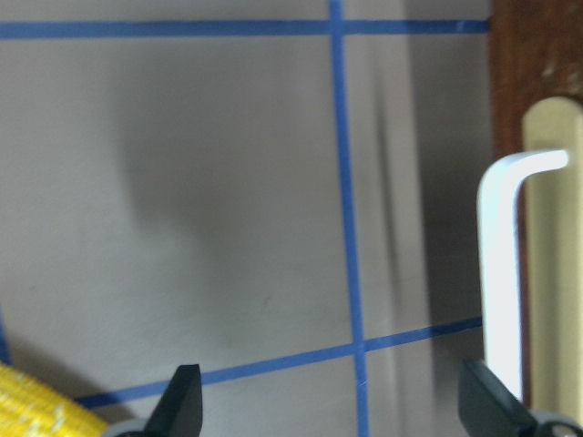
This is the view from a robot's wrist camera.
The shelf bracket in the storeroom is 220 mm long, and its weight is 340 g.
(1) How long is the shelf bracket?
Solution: The shelf bracket is 220 mm long.
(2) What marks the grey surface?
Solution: Straight blue lines
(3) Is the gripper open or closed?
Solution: Open
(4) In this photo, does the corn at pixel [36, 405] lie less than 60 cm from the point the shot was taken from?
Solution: yep
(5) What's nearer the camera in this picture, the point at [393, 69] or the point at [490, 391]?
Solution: the point at [490, 391]
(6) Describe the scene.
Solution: A grey surface is crossed by blue lines, with a bumpy yellow object in the bottom left corner. On the right, a white piece with a bent top stands beside a beige bar, next to a dark brown area. Dark gripper fingers show at the bottom edge.
